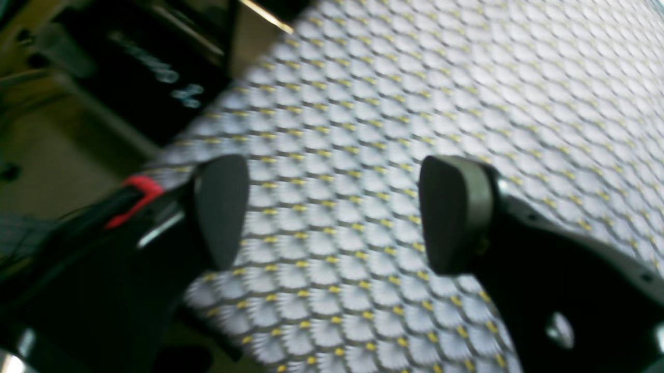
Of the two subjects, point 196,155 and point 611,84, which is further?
point 611,84

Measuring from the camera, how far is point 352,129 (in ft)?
0.99

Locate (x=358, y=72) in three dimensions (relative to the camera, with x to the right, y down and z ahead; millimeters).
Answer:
(24, -133, 320)

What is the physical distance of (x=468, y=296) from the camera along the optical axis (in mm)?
266

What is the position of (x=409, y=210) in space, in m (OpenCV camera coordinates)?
(0.073, 0.021, 0.285)

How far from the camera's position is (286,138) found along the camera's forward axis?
298mm

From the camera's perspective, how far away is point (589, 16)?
0.36 meters

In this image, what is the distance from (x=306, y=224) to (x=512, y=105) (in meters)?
0.27

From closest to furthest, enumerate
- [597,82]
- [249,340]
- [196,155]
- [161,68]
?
[249,340] < [196,155] < [597,82] < [161,68]

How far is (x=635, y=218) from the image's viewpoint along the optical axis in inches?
11.40

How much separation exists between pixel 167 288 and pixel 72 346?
0.02 meters

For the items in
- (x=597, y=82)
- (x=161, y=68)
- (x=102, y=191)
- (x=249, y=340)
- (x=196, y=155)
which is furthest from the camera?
(x=102, y=191)

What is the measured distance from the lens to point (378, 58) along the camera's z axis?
12.81 inches

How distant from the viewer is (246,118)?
301mm

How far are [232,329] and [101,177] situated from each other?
1.20 m

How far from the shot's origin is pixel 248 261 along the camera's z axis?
266 mm

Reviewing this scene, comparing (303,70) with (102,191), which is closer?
(303,70)

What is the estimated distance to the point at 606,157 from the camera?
0.31 meters

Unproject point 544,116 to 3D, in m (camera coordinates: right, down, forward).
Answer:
(0.235, -0.082, 0.316)

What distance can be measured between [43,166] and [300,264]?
141.8 cm

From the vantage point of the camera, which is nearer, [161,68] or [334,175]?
[334,175]

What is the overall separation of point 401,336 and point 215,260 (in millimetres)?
229

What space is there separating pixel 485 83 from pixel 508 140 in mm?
73
